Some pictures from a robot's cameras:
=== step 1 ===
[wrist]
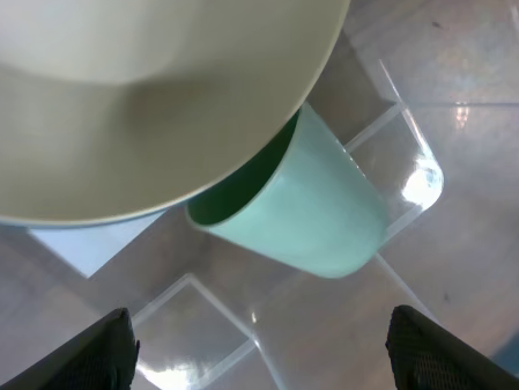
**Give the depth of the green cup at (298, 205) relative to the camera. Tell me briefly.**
Maybe 0.153 m.

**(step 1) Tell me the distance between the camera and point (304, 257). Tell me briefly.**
Approximately 0.173 m.

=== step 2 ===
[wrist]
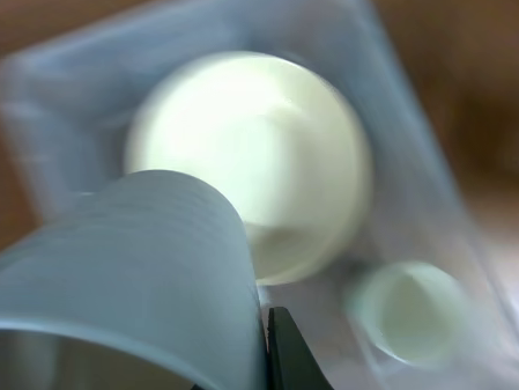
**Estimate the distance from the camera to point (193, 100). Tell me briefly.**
Estimated at 0.358 m.

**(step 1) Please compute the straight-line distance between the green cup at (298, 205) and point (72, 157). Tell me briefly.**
Straight line: 0.096 m.

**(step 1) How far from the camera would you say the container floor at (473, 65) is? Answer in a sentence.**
The depth is 0.241 m.

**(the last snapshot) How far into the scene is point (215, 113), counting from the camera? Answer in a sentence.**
It's 0.374 m away.

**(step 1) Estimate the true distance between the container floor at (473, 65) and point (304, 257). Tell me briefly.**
Around 0.178 m, point to point.

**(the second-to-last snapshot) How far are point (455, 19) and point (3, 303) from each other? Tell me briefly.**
roughly 0.321 m

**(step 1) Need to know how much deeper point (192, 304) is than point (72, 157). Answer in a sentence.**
Point (192, 304) sits 0.093 m further back.

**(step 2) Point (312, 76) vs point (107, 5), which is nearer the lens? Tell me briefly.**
Closer: point (312, 76)

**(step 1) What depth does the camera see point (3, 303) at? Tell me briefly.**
Estimated at 0.220 m.

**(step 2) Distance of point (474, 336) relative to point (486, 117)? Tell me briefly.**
0.247 m or so.

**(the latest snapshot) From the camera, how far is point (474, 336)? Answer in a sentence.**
I'd estimate 0.401 m.

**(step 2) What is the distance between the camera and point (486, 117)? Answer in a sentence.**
It's 0.429 m away.

